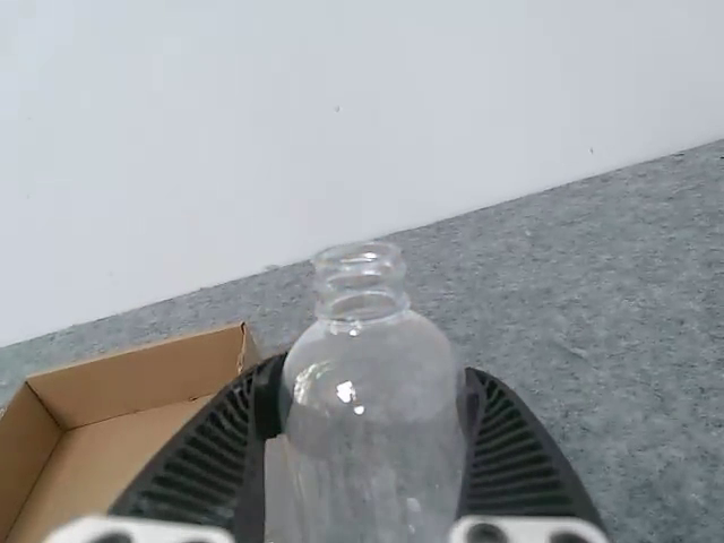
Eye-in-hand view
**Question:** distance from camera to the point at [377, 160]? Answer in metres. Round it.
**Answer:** 0.46 m

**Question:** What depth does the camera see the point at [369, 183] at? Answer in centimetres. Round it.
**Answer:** 47 cm

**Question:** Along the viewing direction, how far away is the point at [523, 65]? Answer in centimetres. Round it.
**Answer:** 44 cm

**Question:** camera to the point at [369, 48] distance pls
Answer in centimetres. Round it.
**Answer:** 42 cm

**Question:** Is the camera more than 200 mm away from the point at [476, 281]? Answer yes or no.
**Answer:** Yes

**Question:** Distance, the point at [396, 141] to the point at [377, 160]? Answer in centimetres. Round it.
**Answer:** 2 cm

